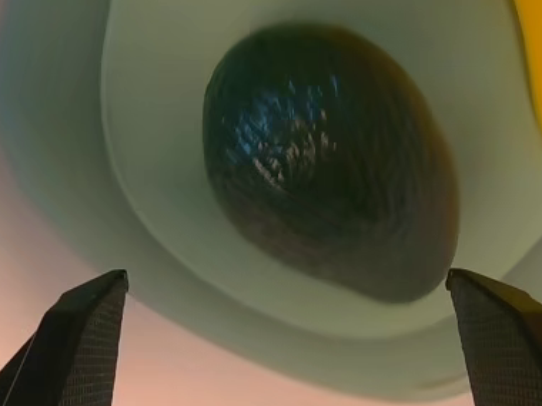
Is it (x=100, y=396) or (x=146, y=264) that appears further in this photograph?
(x=146, y=264)

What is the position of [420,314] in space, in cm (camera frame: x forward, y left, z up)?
(20.0, -5.3, -4.0)

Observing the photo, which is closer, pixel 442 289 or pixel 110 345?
pixel 110 345

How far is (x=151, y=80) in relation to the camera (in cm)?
17.1

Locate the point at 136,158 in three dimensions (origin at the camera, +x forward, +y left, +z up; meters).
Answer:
(0.172, 0.041, 0.013)

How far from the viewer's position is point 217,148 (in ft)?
0.56

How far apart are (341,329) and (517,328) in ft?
0.33

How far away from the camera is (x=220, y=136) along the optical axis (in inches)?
6.66

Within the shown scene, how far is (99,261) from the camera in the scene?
0.17 m

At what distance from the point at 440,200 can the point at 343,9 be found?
6.8cm

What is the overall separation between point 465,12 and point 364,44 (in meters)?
0.04

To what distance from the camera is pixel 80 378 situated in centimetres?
9.1

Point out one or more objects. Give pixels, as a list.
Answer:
- avocado [328,157]

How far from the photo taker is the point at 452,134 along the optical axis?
0.20 m

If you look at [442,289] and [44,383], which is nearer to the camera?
[44,383]

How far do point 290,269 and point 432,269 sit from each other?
1.94 inches

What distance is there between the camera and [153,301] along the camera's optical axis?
7.05 inches

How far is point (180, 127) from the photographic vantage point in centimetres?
17.4
